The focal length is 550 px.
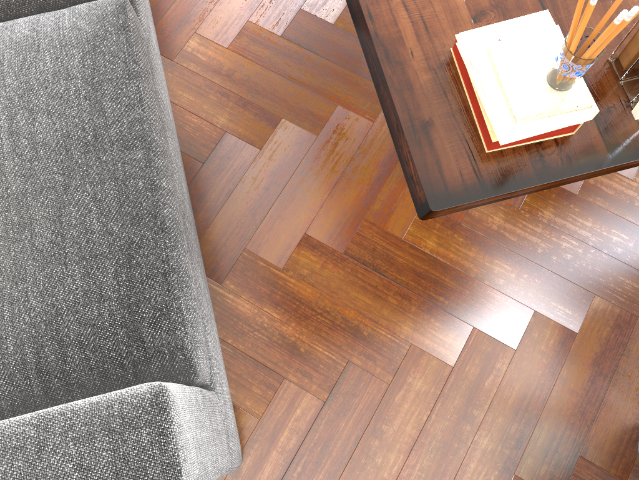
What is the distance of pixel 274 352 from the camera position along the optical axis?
1.60m

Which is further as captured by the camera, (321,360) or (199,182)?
(199,182)

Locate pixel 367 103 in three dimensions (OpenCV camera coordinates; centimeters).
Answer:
(16, -49, 184)

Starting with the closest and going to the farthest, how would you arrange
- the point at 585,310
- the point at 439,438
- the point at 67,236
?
the point at 67,236
the point at 439,438
the point at 585,310

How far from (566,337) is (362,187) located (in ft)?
2.46

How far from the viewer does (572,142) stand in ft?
3.14

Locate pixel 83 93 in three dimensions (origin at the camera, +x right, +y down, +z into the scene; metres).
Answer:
(-0.60, -0.41, 1.42)

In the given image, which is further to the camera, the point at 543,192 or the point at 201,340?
the point at 543,192

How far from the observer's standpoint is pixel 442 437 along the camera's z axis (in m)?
1.53

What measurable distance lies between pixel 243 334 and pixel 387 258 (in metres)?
0.49

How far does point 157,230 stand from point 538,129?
0.88m

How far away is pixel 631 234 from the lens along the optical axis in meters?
1.69

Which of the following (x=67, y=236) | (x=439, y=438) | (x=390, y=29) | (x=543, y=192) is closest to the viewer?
(x=390, y=29)

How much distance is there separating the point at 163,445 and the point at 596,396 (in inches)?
48.1

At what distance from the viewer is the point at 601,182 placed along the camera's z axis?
1.75 m

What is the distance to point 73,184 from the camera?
1.34m

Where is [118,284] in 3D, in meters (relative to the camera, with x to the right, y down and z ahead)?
(-0.46, 0.07, 1.27)

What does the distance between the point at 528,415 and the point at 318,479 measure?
608mm

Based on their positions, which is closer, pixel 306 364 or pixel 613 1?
pixel 613 1

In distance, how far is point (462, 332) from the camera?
63.5 inches

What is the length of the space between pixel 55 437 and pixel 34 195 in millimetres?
653

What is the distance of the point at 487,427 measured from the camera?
1.54 m

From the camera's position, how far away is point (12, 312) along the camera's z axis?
1.25m
